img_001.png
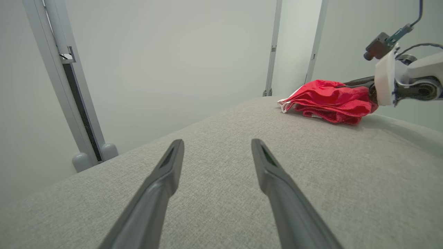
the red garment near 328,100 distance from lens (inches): 12.6
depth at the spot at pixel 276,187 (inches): 2.9
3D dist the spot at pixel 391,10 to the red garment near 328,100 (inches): 32.6
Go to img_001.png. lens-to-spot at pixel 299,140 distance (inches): 10.3
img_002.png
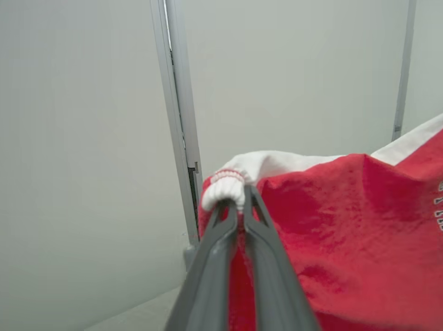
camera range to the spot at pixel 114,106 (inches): 21.6
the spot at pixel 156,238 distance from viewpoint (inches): 26.0
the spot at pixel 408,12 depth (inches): 34.0
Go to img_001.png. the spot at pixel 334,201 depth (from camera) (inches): 6.1
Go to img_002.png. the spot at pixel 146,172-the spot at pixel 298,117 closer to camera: spot at pixel 146,172
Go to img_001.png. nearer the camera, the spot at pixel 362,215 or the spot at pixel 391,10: spot at pixel 362,215
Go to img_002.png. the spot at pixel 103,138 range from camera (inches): 21.7
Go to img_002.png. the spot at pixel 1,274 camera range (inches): 20.3
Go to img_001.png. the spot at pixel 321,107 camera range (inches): 12.8
